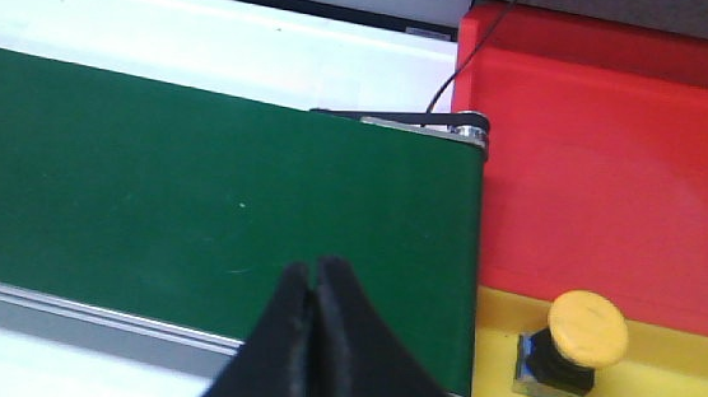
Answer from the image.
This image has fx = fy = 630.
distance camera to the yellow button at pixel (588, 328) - 30.6cm.
